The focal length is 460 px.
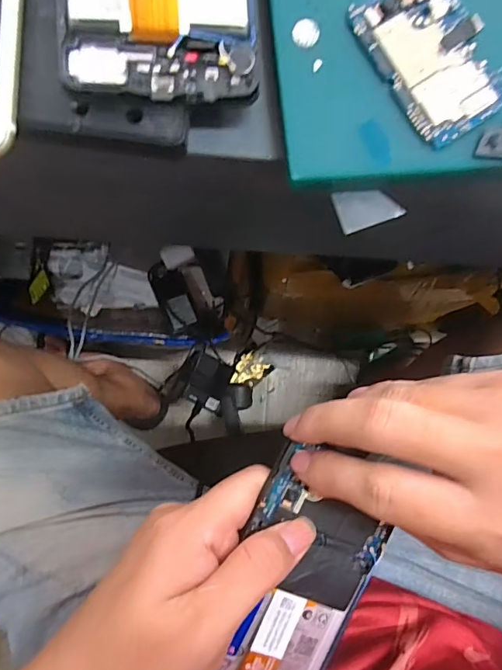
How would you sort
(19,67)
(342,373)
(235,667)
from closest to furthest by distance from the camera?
(19,67) → (235,667) → (342,373)

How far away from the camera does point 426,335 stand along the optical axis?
87.0 centimetres

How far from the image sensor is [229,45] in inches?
7.50

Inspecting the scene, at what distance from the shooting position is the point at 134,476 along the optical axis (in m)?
0.434

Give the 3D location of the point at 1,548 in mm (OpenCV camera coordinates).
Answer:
(-195, 169, 366)

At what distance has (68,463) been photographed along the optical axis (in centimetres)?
40.3

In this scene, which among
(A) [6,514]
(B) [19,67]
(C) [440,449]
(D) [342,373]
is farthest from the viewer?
(D) [342,373]

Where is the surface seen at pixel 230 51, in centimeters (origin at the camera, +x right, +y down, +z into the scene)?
(-0.7, -10.7, 19.0)

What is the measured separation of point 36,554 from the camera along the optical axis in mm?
365

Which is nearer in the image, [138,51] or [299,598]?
[138,51]

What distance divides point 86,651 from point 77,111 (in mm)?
215

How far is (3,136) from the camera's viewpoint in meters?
0.185

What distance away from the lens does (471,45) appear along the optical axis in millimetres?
195

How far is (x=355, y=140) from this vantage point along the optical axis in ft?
0.632

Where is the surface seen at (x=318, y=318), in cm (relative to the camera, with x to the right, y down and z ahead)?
(13.7, -2.9, 92.0)

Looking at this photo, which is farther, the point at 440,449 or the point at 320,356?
the point at 320,356

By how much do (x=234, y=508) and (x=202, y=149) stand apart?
0.526 ft

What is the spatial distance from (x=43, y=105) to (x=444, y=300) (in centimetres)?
83.1

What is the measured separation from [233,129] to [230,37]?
32 mm

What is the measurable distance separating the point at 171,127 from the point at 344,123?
0.225ft

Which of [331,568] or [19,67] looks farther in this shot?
[331,568]

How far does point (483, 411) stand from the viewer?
16.5 cm

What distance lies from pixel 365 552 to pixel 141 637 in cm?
11.4
